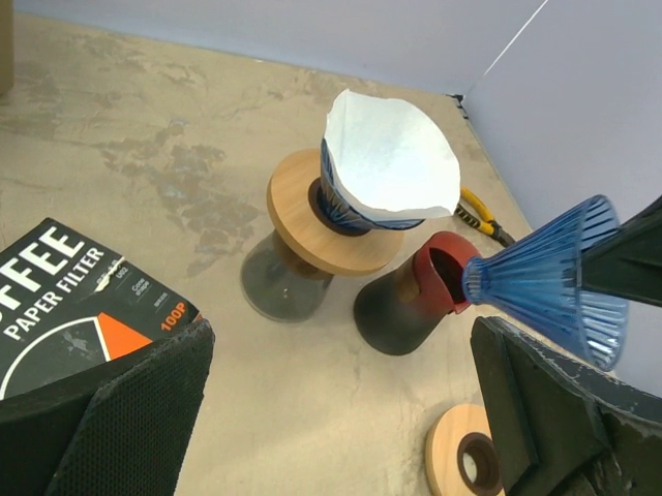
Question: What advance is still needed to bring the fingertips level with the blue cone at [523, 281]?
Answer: 0.068m

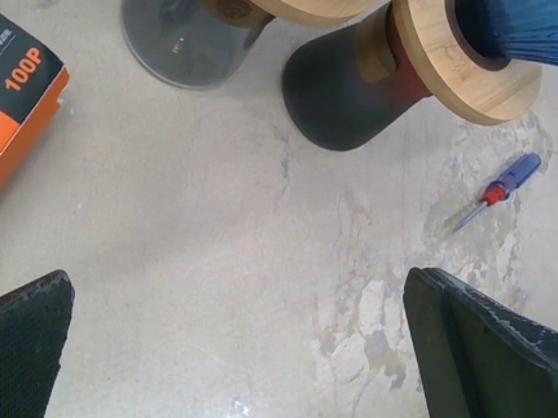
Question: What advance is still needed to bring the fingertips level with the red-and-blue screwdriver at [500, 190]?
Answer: 0.258m

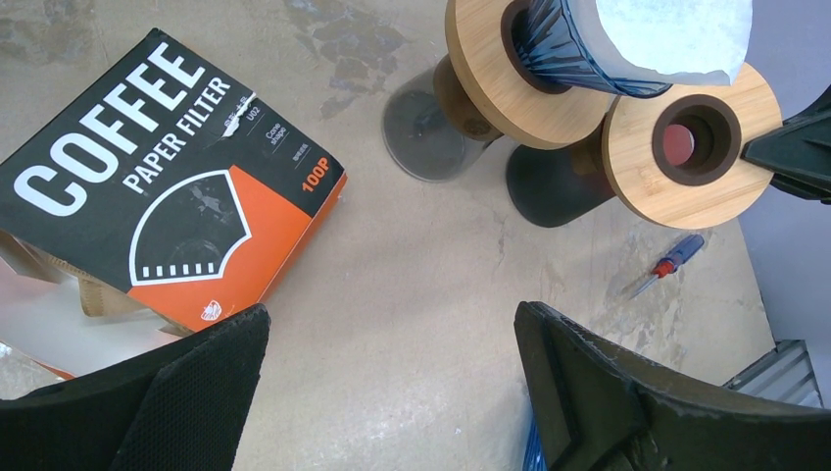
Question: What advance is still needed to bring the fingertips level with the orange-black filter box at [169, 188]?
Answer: 0.087m

